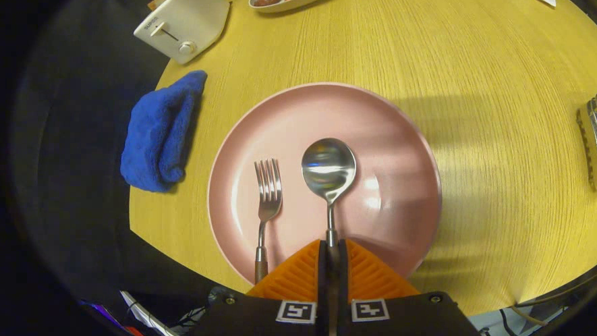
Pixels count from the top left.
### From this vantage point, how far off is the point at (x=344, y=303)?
Close to 7.7 cm.

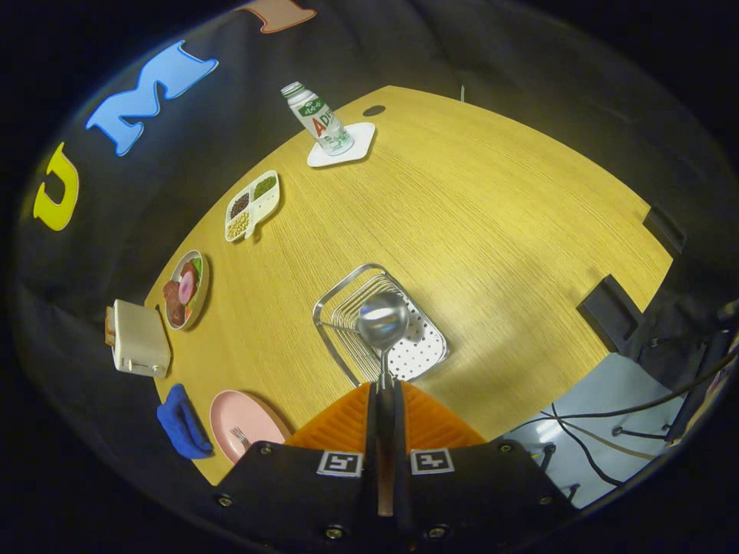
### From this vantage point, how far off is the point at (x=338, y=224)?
Close to 38.1 cm.

